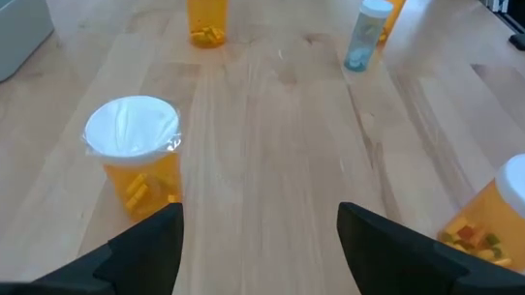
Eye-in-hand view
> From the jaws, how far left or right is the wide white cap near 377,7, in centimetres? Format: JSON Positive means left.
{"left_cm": -11.2}
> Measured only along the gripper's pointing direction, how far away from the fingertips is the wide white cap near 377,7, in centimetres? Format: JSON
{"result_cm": 20.2}
